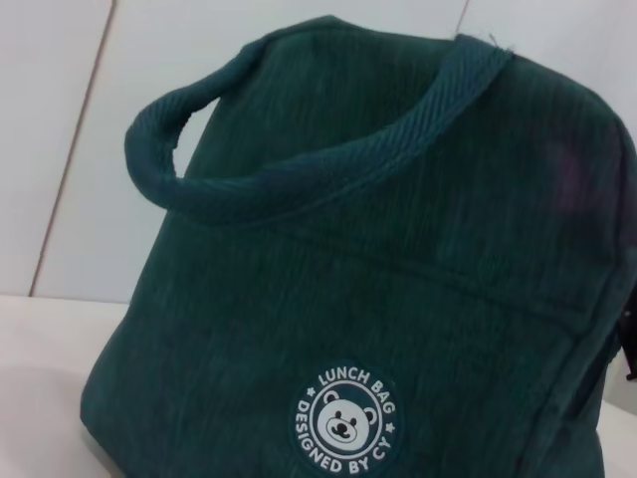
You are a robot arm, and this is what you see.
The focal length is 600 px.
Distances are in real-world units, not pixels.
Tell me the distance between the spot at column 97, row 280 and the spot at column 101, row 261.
1.6 cm
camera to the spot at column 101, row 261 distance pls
47.6 cm
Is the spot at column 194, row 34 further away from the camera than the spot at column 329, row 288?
Yep
